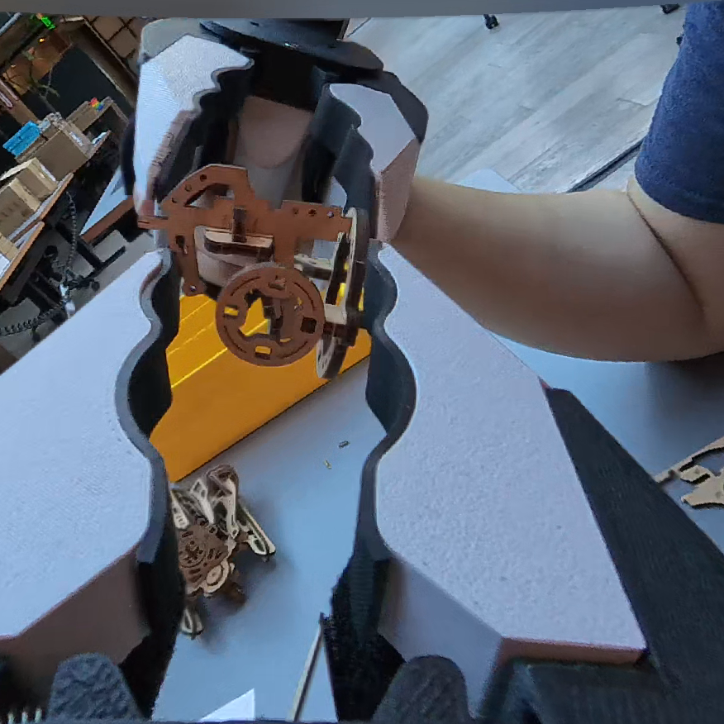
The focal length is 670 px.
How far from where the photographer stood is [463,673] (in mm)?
70

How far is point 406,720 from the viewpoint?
6.0 cm

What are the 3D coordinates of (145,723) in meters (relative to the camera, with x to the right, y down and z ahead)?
(-0.018, 0.029, 0.054)

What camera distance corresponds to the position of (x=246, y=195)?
139 millimetres

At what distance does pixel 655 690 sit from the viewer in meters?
0.066

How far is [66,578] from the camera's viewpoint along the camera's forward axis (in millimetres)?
67

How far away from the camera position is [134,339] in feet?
0.327

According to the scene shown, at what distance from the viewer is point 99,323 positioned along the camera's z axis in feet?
0.337

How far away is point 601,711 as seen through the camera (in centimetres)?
6.4

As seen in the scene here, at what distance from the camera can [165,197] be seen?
0.138m
